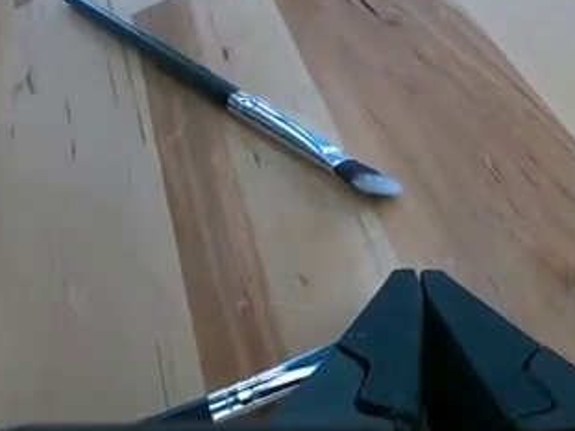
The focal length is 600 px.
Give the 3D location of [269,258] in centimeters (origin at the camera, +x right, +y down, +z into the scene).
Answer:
(-0.4, 1.0, 13.9)

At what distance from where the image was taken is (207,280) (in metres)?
0.142

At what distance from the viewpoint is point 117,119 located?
0.185m

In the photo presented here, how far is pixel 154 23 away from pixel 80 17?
0.034 m

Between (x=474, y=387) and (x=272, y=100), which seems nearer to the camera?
(x=474, y=387)

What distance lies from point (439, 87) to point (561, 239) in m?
0.053

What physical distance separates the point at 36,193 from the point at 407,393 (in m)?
0.143

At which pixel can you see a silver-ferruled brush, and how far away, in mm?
(252, 396), 122 mm

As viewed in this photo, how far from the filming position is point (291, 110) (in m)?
0.162

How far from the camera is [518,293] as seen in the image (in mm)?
114

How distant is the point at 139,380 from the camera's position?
0.134 meters

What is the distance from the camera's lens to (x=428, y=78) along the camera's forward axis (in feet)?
0.498

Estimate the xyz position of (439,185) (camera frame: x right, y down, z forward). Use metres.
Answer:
(0.035, -0.007, 0.133)

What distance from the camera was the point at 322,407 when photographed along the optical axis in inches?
2.40

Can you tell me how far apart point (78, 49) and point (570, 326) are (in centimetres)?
17.9

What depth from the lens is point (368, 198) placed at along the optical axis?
138mm

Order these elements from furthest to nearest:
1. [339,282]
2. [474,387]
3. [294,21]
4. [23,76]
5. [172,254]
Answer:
[23,76] > [294,21] > [172,254] > [339,282] > [474,387]

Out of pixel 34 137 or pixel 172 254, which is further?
pixel 34 137
